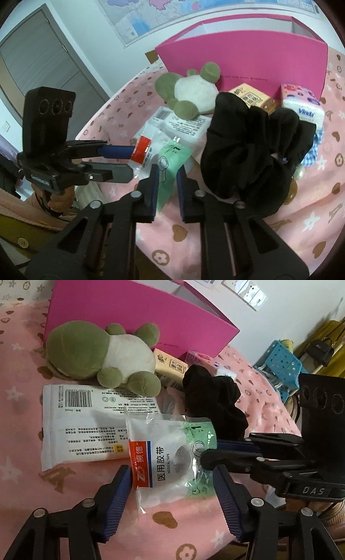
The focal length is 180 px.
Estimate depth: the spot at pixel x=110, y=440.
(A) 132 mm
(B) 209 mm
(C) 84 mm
A
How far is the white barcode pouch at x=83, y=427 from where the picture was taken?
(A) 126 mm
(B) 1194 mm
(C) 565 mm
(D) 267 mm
A
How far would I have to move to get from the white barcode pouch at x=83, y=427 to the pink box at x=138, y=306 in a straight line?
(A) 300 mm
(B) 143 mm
B
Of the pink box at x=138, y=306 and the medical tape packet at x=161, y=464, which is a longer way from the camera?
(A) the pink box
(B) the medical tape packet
A
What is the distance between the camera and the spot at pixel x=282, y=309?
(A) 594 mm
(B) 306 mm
A
